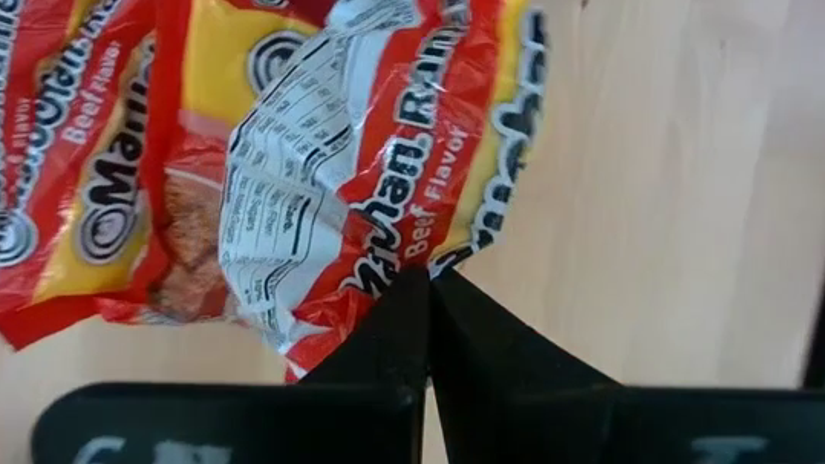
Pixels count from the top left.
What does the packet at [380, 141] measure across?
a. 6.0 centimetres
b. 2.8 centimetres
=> a.
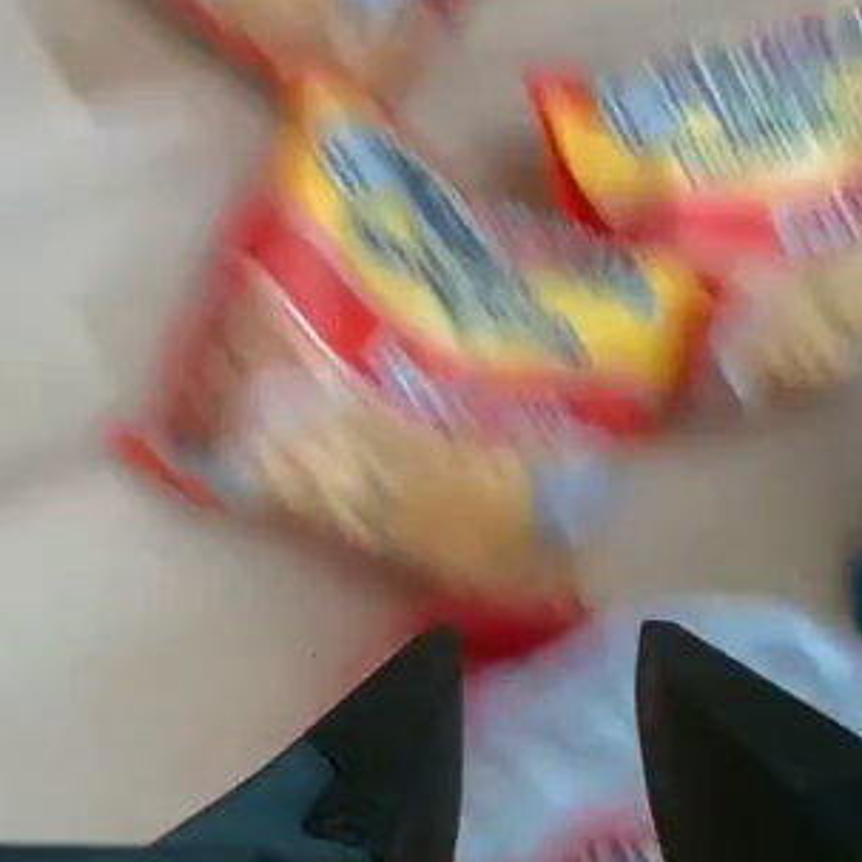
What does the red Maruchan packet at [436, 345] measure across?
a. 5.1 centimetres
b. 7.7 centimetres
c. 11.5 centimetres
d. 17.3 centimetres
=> c.
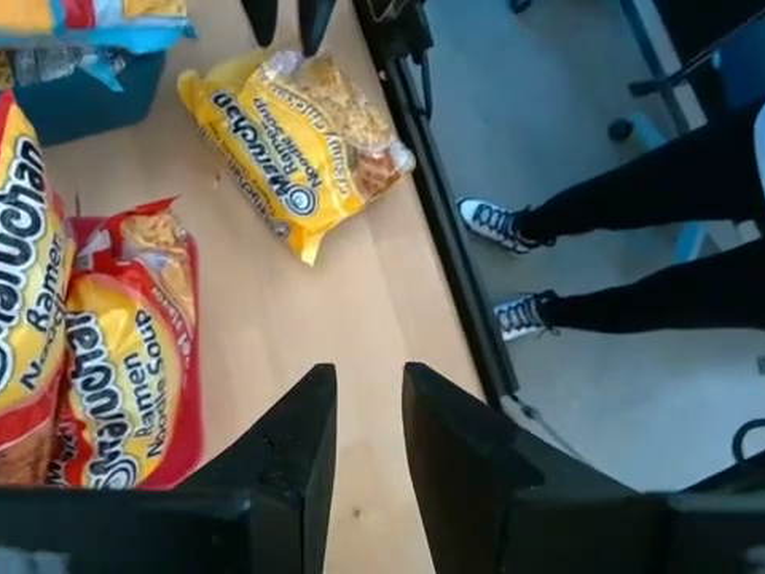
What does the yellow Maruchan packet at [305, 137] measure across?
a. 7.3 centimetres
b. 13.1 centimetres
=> b.
